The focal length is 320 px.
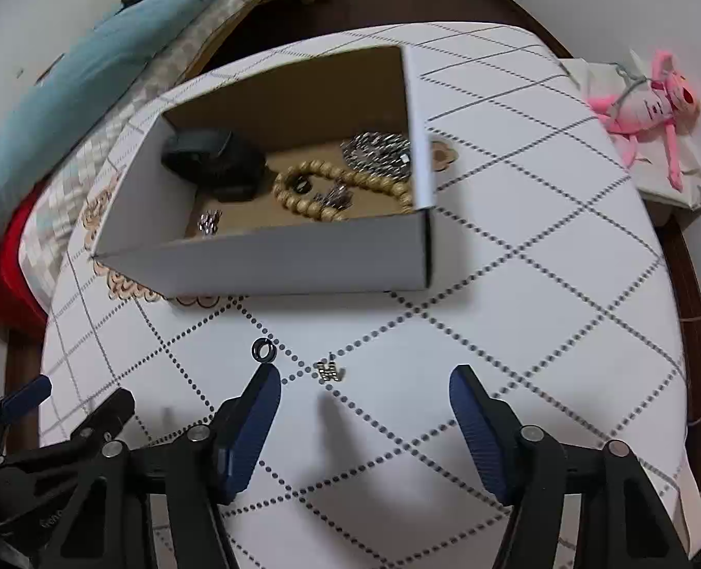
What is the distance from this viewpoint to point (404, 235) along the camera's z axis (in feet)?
0.36

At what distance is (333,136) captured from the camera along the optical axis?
8.08 inches

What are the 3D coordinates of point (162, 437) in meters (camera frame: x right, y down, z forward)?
(-0.124, 0.098, 0.163)

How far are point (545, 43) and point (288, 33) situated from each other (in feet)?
4.00

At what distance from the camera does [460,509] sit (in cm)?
11.6

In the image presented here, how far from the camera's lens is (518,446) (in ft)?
0.22

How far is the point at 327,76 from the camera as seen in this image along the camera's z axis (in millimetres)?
161

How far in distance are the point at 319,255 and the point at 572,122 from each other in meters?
0.22

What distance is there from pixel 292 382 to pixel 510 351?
111 mm

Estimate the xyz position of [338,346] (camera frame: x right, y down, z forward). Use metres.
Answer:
(-0.006, 0.032, 0.160)

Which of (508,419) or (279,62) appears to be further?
(279,62)

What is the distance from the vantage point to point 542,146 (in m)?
0.17

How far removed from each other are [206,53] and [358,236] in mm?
824

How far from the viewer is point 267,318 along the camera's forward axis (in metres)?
0.17

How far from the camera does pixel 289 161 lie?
214mm

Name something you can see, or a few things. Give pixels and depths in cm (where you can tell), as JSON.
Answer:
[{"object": "black ring", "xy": [262, 350]}, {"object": "silver chain", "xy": [377, 152]}, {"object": "small metal earring", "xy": [329, 372], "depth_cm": 15.6}, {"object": "black case", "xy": [217, 165], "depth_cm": 18.3}, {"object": "table", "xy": [522, 257], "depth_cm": 15.3}, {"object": "wooden bead bracelet", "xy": [352, 179]}]

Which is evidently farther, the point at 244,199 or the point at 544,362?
the point at 244,199

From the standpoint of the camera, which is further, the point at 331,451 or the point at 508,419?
the point at 331,451
